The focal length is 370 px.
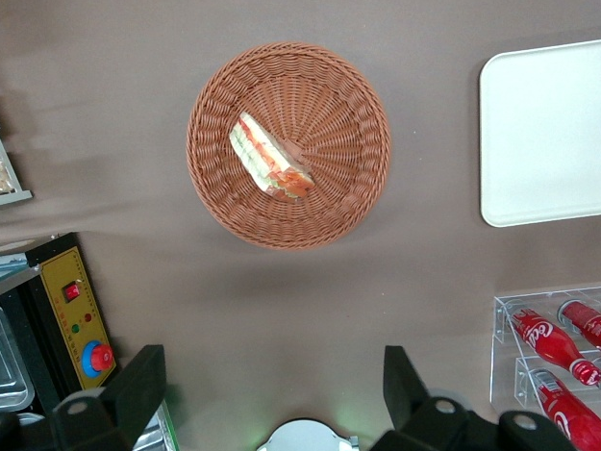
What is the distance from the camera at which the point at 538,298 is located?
0.65 meters

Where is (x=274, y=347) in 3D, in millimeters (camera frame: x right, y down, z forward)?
(-47, 223, 678)

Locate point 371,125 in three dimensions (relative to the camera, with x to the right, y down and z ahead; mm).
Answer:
(103, -145, 541)

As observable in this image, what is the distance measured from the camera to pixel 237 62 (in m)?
0.51

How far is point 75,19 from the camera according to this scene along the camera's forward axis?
0.55m

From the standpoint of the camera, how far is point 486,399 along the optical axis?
698mm

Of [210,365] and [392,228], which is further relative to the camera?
[210,365]

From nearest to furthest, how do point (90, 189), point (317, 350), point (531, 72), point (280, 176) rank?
point (280, 176), point (531, 72), point (90, 189), point (317, 350)

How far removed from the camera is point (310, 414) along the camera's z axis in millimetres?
713

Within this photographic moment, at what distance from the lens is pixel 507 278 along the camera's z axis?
2.093 ft

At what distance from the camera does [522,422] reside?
0.09 m

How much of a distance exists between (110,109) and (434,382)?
2.402 ft

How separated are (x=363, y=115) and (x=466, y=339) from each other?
44.1cm

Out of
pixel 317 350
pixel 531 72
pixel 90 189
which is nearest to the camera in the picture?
pixel 531 72

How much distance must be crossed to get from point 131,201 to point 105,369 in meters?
0.30

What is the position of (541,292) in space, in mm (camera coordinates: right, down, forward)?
(425, 118, 644)

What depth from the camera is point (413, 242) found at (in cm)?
62.5

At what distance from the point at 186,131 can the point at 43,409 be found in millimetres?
462

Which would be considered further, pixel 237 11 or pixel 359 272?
pixel 359 272

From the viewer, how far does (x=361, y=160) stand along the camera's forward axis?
573mm

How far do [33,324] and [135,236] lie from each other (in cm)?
18.9

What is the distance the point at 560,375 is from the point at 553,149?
366mm

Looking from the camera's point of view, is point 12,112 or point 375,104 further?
point 12,112
